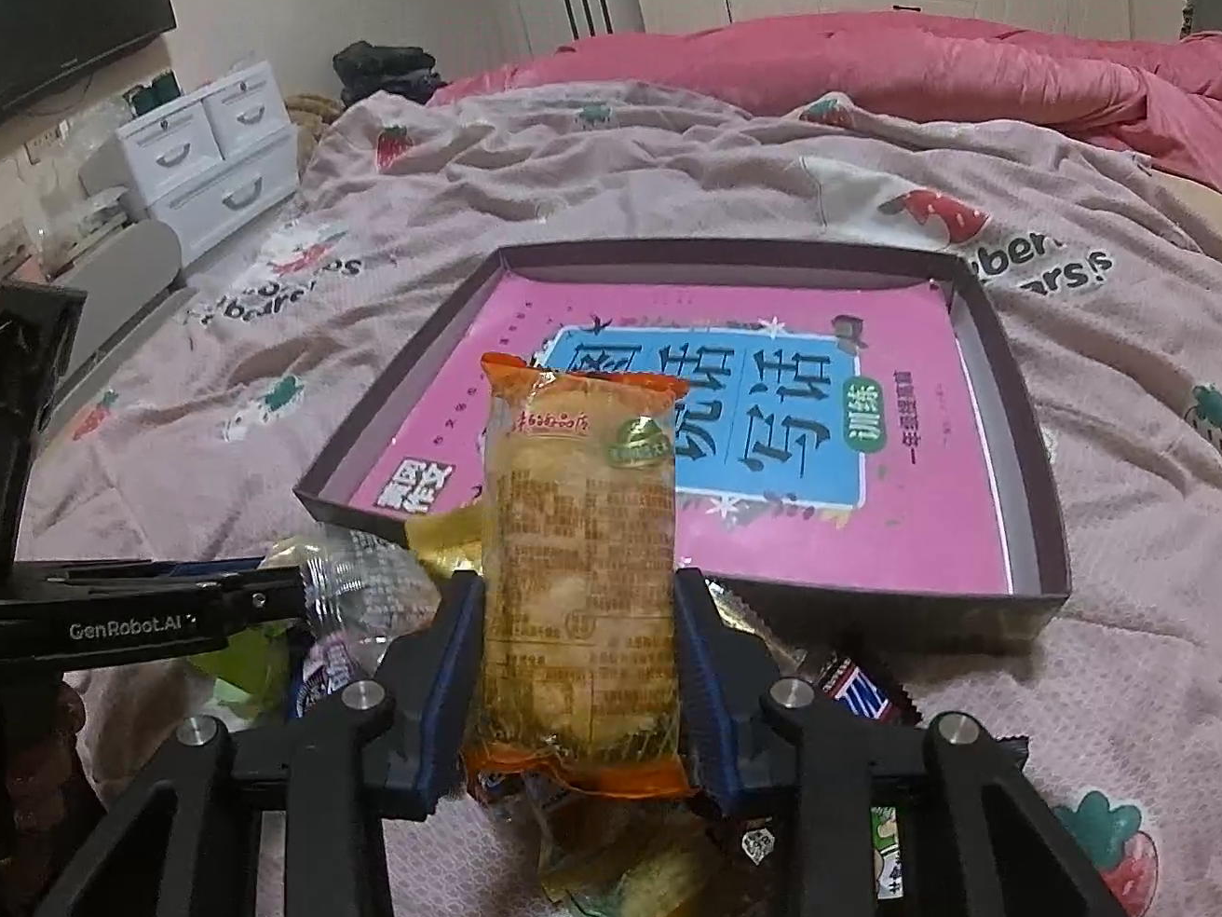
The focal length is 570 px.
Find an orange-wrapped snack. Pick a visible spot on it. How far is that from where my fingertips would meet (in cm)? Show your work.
Where the fingertips would meet: pixel (583, 594), depth ≈ 12.9 cm
Orange-wrapped snack: pixel (577, 700), depth ≈ 10.0 cm
Forward = object depth - fingertip depth = 10.0 - 12.9 = -2.9 cm
Right of the fingertips ≈ -0.1 cm
Down from the fingertips ≈ 1.3 cm
Straight-line distance = √(forward² + right² + down²) = √((-2.9)² + (-0.1)² + 1.3²) = 3.2 cm
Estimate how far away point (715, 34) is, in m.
0.693
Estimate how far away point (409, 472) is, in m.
0.267
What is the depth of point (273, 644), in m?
0.176
